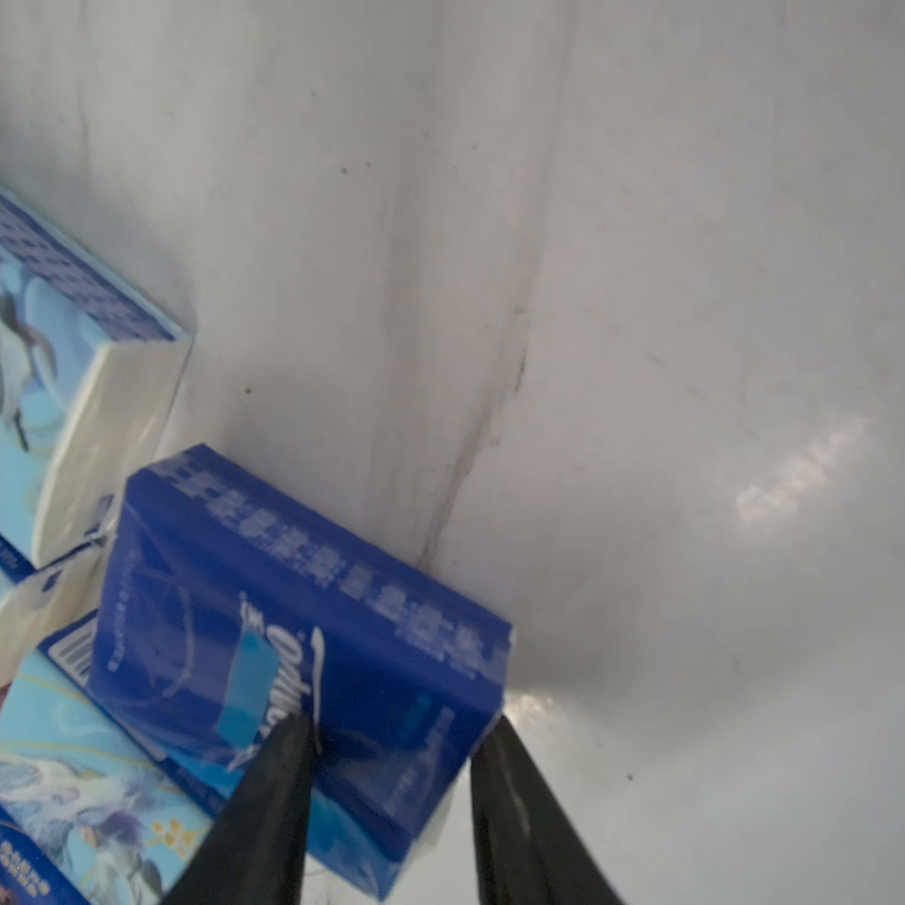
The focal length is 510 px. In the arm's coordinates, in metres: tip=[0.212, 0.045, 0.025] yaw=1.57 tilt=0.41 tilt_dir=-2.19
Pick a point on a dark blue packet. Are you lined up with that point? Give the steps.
Dark blue packet: at (297, 627)
Going straight down, the gripper lands at: (392, 741)
Gap right in the image ≈ -0.013 m
Gap up in the image ≈ 0.026 m
Image right, in the arm's axes = (cos(yaw), sin(yaw)) = (cos(1.57), sin(1.57)) = (0.001, 1.000)
Image up, in the arm's axes = (-sin(yaw), cos(yaw)) = (-1.000, 0.001)
Move = gap right × image right + gap up × image up = -0.013 × (0.001, 1.000) + 0.026 × (-1.000, 0.001) = (-0.026, -0.013) m
Goal = tip + move = (0.212, 0.045) + (-0.026, -0.013) = (0.186, 0.032) m
Distance to move = √((-0.026)² + (-0.013)²) = 0.029 m
Lined up (within 0.02 m)? 0.029 ≥ 0.02, so no
